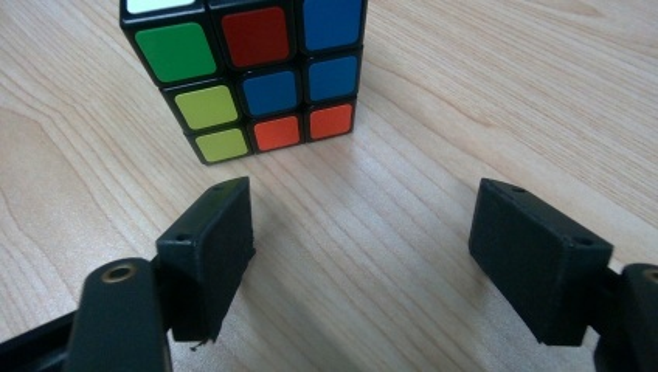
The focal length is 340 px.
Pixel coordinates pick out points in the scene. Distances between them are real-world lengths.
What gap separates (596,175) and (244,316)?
0.125 m

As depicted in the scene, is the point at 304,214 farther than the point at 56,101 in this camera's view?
No

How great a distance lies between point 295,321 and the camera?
9.4cm

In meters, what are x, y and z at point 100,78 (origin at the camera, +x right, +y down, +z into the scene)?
(-0.095, -0.045, 0.140)

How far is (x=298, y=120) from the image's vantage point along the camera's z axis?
111mm

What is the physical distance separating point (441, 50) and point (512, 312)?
108mm

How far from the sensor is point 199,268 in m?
0.063

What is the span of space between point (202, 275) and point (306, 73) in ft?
0.200

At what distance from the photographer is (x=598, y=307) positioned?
0.197ft

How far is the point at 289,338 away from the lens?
91 mm

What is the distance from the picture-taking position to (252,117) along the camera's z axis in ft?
0.339

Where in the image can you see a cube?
(250, 73)

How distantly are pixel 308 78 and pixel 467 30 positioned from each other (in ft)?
0.321

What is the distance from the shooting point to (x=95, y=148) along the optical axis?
12.3 cm

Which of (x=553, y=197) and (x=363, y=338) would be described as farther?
(x=553, y=197)

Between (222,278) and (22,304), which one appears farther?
(22,304)

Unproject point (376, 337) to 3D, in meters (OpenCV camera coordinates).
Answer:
(0.013, 0.041, 0.092)

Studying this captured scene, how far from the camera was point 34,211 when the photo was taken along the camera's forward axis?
0.110m
